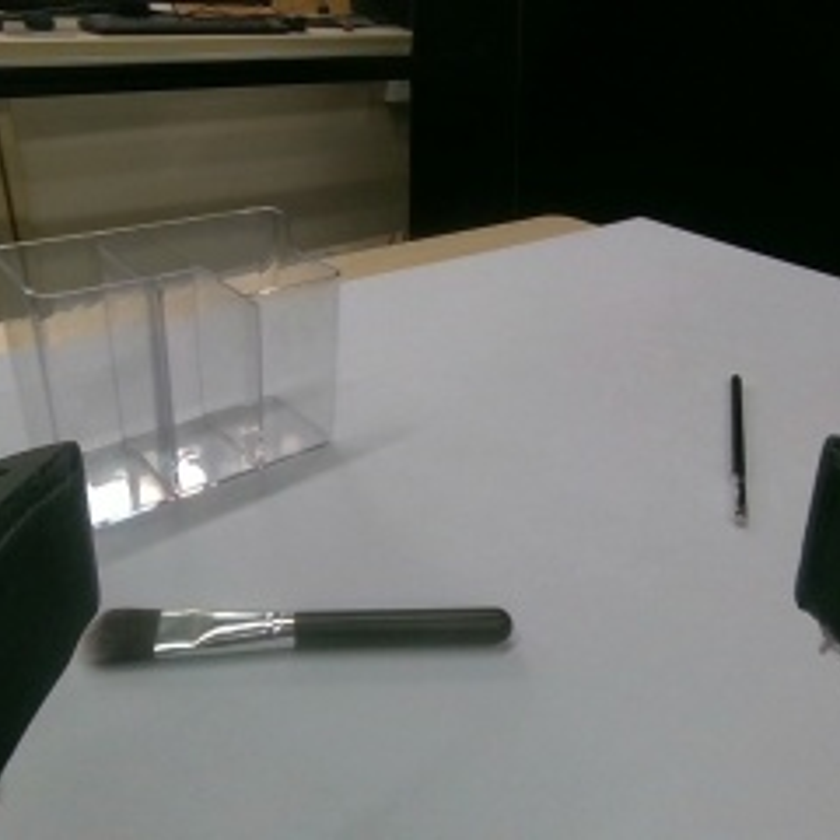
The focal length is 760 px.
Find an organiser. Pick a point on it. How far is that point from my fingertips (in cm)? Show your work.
Where the fingertips would meet: pixel (436, 470), depth ≈ 11.4 cm
Organiser: pixel (173, 320), depth ≈ 28.4 cm
Forward = object depth − fingertip depth = 28.4 − 11.4 = 17.0 cm
Right of the fingertips ≈ -8.4 cm
Down from the fingertips ≈ -4.5 cm
Distance = √(forward² + right² + down²) = √(17.0² + (-8.4)² + (-4.5)²) = 19.5 cm
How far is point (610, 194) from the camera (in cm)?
140.8
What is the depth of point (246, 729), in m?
0.229
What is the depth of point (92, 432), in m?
0.284
